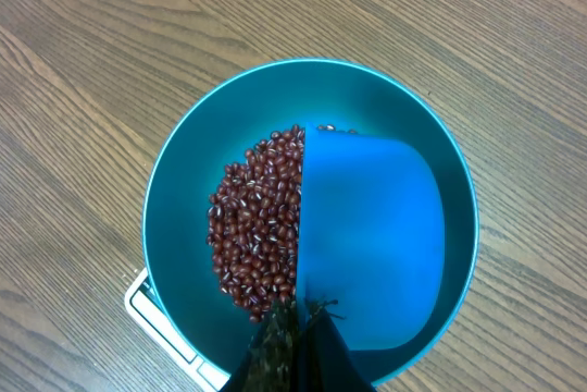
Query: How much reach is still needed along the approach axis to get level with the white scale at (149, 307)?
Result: about 13 cm
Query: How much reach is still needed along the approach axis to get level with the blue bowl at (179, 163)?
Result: about 12 cm
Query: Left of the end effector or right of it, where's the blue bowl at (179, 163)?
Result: left
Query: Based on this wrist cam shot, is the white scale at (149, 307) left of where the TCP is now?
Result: yes
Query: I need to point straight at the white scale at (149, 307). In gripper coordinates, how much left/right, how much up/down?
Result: 12 cm to the left; 12 cm down
